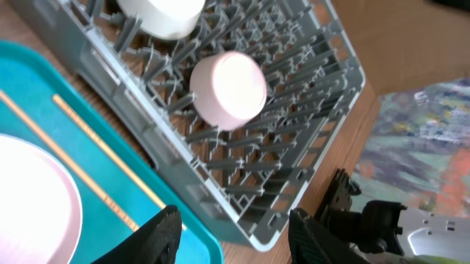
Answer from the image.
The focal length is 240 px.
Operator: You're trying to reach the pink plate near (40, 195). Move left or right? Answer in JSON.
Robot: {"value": "left"}
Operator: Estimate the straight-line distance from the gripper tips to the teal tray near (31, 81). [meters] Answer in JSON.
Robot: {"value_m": 0.297}
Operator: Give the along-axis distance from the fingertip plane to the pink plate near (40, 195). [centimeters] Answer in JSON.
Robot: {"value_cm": 12.5}
